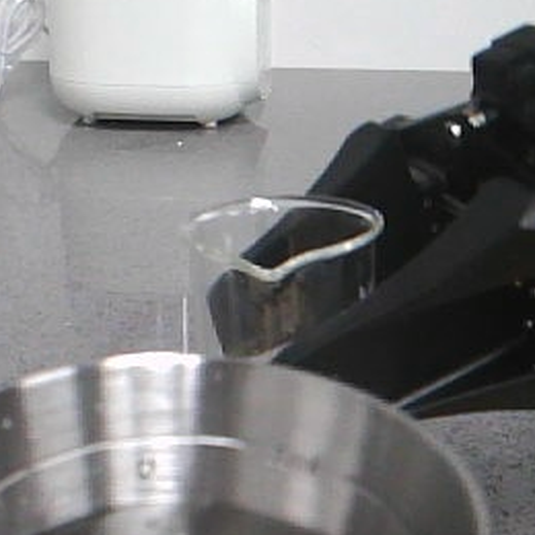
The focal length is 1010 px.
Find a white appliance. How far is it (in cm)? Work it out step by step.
Pixel: (157, 1)
Endpoints: (50, 22), (268, 22)
Size in pixels = 268 − 50 = 218 px
True size ≈ 20.5 cm
Distance from the camera = focal length × true size ÷ size in pixels = 1010 × 20.5 ÷ 218 = 95.0 cm
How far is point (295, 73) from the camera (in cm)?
123.5
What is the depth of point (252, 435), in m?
0.116
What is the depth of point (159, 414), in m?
0.115
